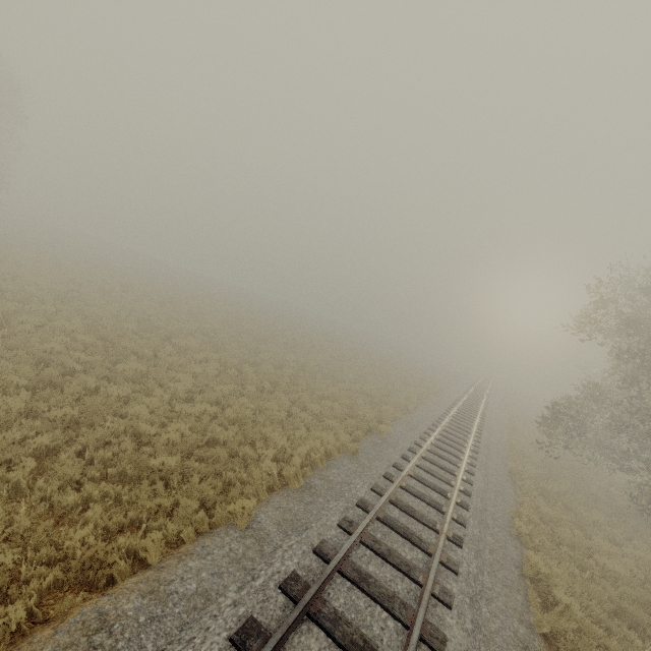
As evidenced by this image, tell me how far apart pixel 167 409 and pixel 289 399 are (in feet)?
18.5

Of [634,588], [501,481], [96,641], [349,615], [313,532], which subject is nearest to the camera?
[96,641]

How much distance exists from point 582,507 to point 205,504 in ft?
50.3

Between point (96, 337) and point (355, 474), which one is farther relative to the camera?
point (96, 337)

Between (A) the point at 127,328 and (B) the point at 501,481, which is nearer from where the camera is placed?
(B) the point at 501,481

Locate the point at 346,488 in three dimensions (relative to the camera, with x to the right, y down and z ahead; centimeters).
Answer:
(56, 442, 880)

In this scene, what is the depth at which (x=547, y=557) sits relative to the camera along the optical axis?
31.2 feet

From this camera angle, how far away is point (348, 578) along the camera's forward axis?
576 cm

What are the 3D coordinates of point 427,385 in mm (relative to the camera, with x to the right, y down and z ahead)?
(10021, 5833, 31906)

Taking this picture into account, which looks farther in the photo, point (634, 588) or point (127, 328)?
point (127, 328)

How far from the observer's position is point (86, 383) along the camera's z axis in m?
9.61

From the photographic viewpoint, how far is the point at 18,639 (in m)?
3.96

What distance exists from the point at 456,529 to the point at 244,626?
20.8 feet

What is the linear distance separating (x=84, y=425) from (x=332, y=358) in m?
21.2

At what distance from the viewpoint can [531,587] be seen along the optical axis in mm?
7664

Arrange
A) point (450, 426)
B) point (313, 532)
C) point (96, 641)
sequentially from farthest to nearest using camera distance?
point (450, 426), point (313, 532), point (96, 641)

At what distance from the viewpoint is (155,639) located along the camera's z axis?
4059 millimetres

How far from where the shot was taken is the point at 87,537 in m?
5.38

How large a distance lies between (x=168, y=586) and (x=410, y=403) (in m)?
17.0

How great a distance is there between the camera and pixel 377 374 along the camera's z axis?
28.0 m

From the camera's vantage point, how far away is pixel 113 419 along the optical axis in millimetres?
8625
